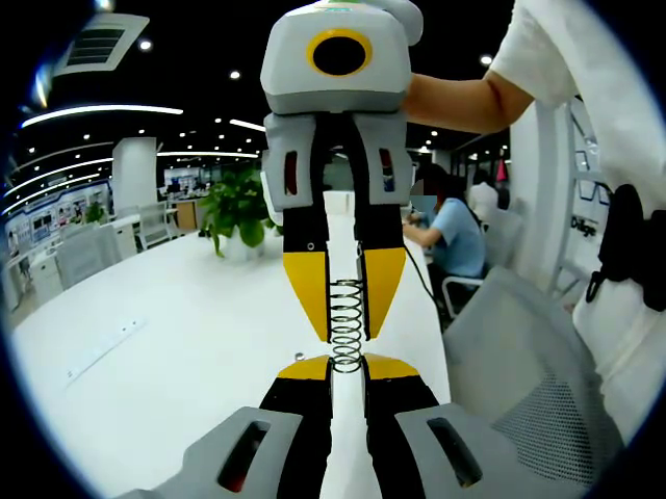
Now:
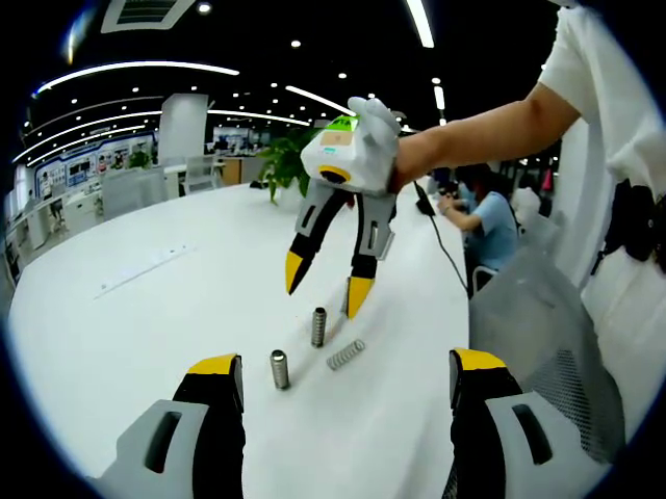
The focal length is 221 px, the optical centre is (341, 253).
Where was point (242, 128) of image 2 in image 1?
[193, 168]
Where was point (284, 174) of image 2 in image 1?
[224, 224]
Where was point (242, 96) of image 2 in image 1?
[189, 135]
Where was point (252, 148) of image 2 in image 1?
[204, 187]
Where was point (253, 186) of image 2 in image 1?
[201, 235]
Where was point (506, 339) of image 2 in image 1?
[491, 378]
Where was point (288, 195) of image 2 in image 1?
[233, 245]
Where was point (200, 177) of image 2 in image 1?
[155, 226]
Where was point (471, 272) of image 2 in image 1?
[440, 286]
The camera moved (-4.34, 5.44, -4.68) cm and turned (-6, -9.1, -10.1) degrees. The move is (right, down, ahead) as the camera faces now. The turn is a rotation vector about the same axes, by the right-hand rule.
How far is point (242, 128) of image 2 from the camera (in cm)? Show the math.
In image 1: (193, 168)
Lens distortion: too large to triangulate
Estimated depth ≈ 511.3 cm
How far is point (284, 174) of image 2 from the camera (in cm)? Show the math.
In image 1: (224, 224)
Lens distortion: too large to triangulate
Estimated depth ≈ 67.5 cm
